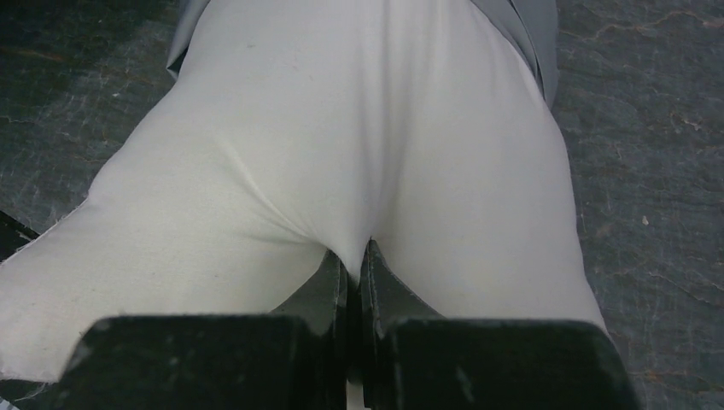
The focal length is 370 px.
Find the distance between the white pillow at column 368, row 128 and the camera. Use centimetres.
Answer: 15.6 cm.
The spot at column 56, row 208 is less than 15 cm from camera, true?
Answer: Nope.
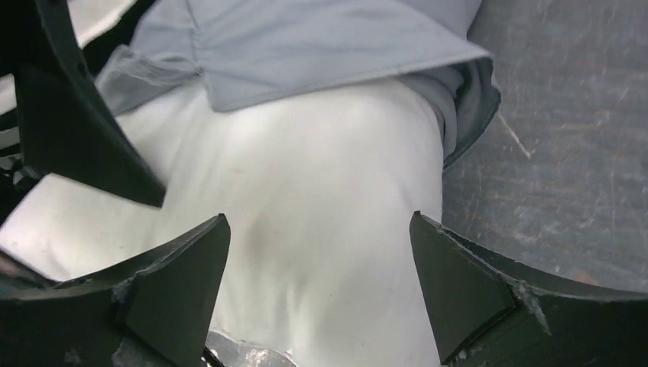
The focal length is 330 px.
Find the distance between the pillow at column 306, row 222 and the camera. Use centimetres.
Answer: 19.0 cm.
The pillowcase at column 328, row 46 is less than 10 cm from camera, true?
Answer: Nope.
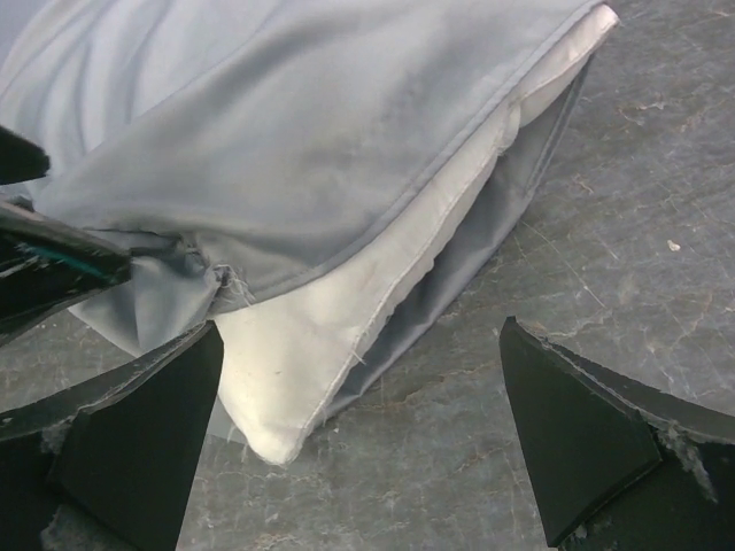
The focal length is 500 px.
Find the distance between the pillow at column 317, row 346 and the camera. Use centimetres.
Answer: 24.4 cm.
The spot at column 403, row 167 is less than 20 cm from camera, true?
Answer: Nope.
